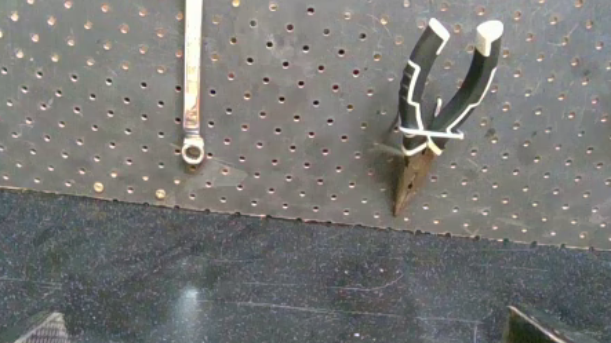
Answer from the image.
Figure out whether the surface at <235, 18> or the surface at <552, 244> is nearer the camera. the surface at <235, 18>
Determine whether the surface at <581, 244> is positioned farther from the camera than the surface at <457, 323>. yes
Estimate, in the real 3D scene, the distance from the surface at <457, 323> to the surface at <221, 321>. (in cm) around 16 cm
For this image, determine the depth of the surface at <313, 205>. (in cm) around 38 cm
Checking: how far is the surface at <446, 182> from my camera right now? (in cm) around 38 cm
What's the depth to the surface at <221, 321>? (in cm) around 28 cm
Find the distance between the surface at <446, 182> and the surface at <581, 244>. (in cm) around 14 cm
